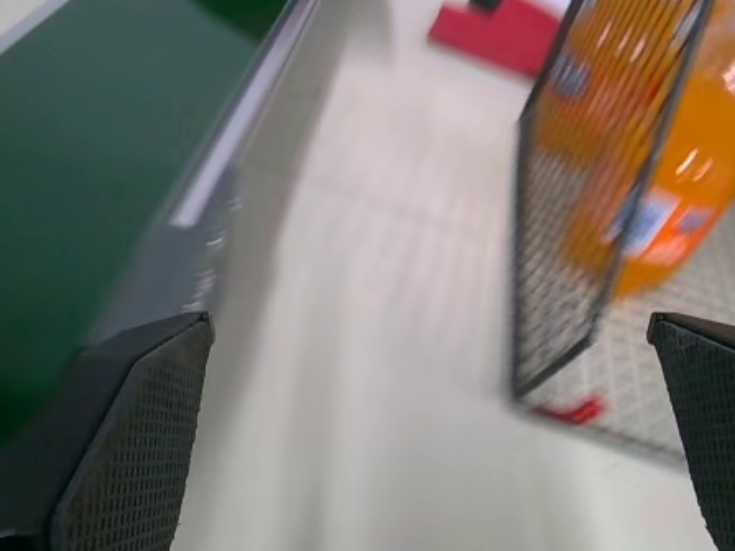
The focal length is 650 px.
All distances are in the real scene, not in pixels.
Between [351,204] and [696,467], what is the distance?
0.846 feet

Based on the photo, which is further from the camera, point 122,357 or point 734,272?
point 734,272

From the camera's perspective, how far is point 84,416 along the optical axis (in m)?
0.067

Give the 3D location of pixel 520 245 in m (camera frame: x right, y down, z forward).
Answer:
(0.081, -0.016, 0.346)

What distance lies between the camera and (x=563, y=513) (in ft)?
0.763

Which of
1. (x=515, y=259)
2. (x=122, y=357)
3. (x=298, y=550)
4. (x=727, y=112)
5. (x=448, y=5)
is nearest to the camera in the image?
(x=122, y=357)

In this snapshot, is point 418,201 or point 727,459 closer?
point 727,459

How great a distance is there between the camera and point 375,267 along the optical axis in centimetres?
30.5

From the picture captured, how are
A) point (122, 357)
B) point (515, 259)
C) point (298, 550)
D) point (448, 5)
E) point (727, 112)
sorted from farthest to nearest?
1. point (448, 5)
2. point (515, 259)
3. point (727, 112)
4. point (298, 550)
5. point (122, 357)

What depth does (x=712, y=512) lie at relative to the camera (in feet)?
0.283

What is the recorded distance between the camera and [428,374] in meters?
0.265

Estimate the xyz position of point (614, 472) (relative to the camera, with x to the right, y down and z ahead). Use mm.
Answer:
(96, 77, 252)

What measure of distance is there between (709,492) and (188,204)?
15.3 centimetres

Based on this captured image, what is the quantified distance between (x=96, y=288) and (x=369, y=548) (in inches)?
4.58

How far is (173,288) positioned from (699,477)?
0.419ft

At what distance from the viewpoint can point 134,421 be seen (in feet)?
0.238

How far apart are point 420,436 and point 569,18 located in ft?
0.919

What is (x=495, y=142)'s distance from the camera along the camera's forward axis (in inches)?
16.55

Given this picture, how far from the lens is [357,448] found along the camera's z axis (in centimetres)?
23.1

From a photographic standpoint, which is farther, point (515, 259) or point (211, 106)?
point (515, 259)

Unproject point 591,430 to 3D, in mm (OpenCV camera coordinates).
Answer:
(91, 63, 265)

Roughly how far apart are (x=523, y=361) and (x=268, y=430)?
0.387 feet

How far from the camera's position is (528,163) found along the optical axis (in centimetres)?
40.1
